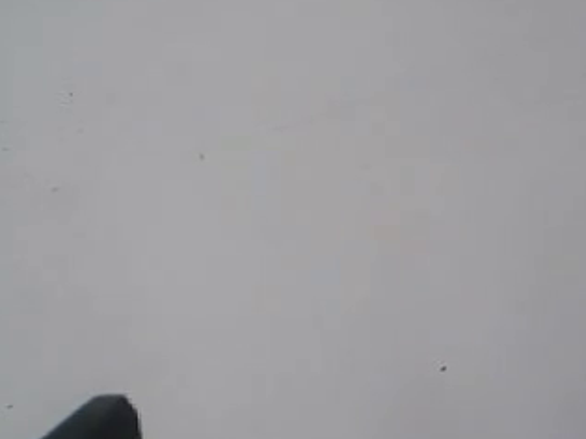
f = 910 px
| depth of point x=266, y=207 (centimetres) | 30.2 |
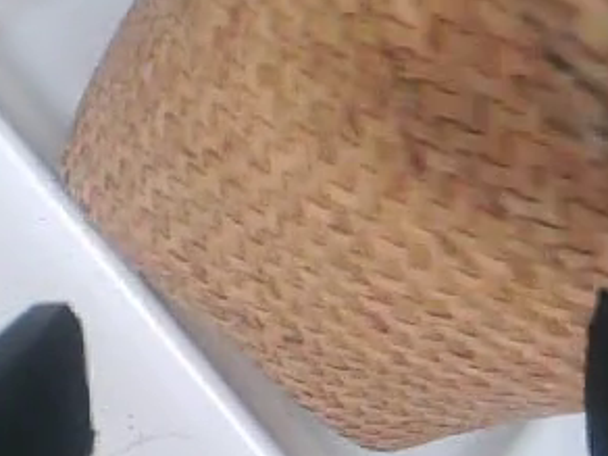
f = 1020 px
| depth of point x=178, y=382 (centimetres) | 35.4 |
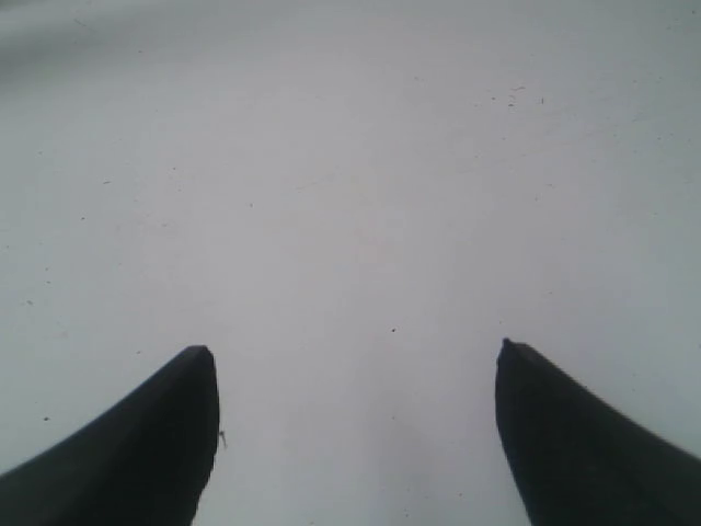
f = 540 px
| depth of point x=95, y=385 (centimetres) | 24.6 |
